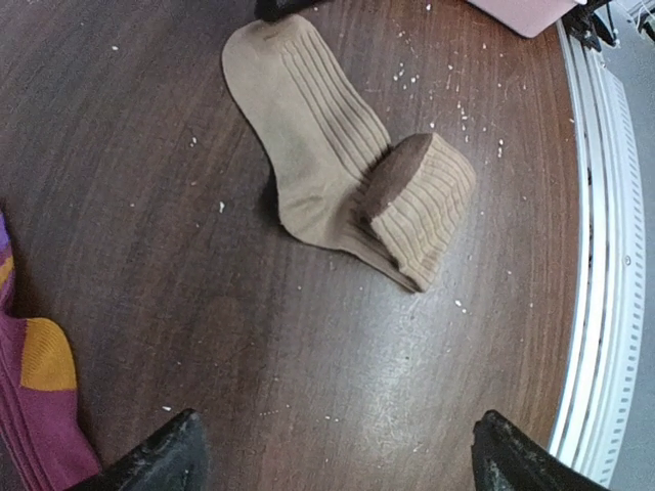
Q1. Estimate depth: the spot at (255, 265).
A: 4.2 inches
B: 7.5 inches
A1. B

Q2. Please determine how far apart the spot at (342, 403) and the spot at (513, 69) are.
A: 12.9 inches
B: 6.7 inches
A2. A

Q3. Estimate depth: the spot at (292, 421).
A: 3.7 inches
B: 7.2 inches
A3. B

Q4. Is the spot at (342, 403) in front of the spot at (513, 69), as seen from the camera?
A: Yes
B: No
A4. A

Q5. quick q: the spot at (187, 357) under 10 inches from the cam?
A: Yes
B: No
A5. A

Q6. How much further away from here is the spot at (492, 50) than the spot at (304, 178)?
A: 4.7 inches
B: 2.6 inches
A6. B

